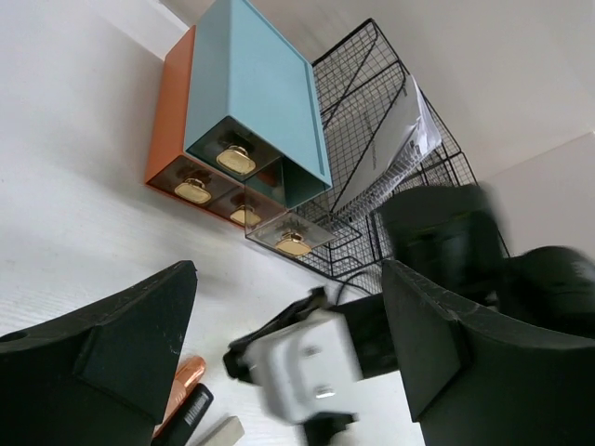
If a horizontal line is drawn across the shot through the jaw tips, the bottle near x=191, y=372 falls below it.
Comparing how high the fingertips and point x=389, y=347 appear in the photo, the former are higher.
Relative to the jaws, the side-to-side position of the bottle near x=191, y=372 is 10 centimeters left.
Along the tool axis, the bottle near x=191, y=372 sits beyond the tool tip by 3 centimeters.
